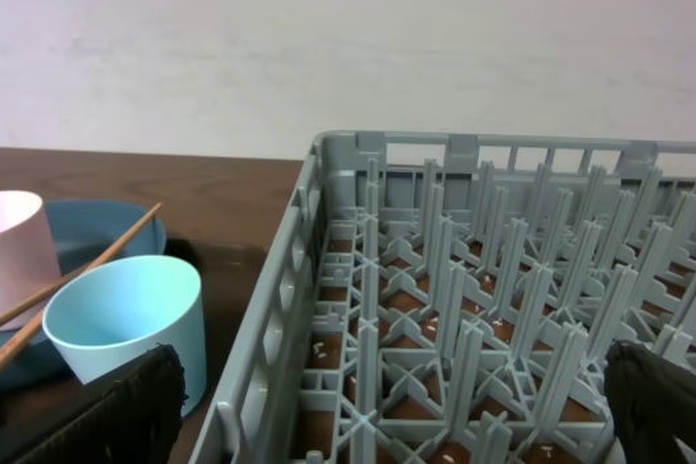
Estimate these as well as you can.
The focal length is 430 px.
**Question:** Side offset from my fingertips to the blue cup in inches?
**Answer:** Left: 6.4 in

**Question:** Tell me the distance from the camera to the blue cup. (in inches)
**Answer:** 10.4 in

